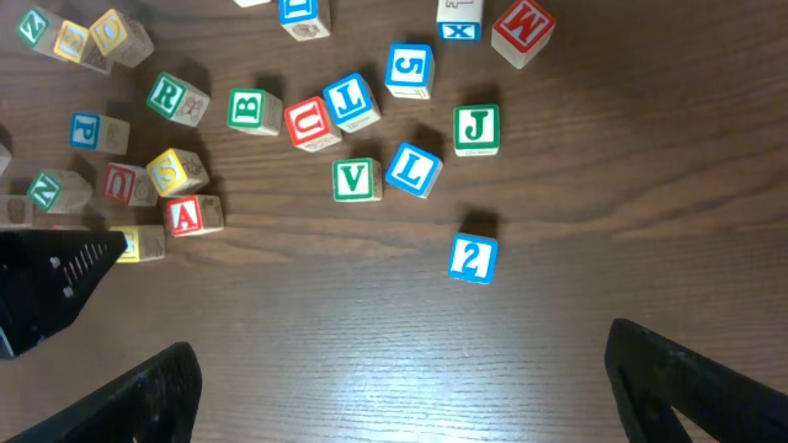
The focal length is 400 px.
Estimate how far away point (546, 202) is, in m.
0.29
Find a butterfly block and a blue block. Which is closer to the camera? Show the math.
Butterfly block: at (179, 100), depth ≈ 32.0 cm
Blue block: at (474, 250), depth ≈ 27.2 cm
Comparison: 27.2 < 32.0
Closer: blue block
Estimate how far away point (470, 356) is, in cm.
30.3
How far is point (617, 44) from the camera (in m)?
0.28
